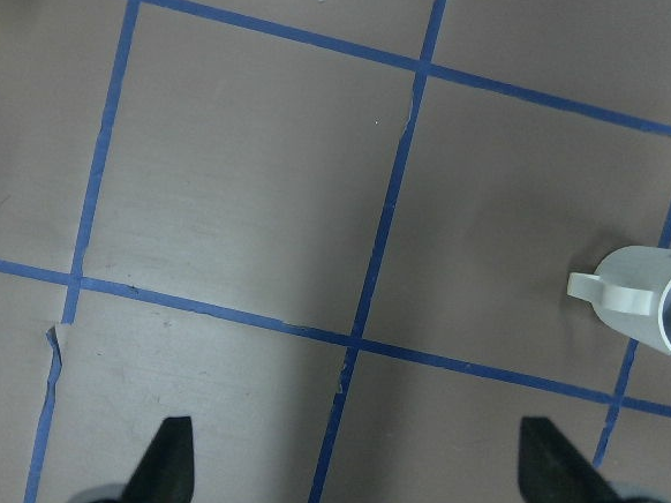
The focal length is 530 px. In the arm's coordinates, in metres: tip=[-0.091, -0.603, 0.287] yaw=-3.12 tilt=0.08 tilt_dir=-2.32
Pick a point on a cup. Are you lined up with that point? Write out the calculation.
Cup: pixel (628, 291)
Spot straight below the gripper: (309, 286)
Offset right in the picture: about 0.225 m
Offset up in the picture: about 0.004 m
Picture right, in the arm's axes = (cos(yaw), sin(yaw)) = (cos(-3.12), sin(-3.12)) = (-1.000, -0.022)
Picture up, in the arm's axes = (-sin(yaw), cos(yaw)) = (0.022, -1.000)
Move = offset right * picture right + offset up * picture up = 0.225 * (-1.000, -0.022) + 0.004 * (0.022, -1.000) = (-0.225, -0.009) m
Target = tip + move = (-0.091, -0.603) + (-0.225, -0.009) = (-0.316, -0.612) m
Distance to move = sqrt((-0.225)^2 + (-0.009)^2) = 0.225 m
Lined up (within 0.02 m)? 0.225 >= 0.02, so no
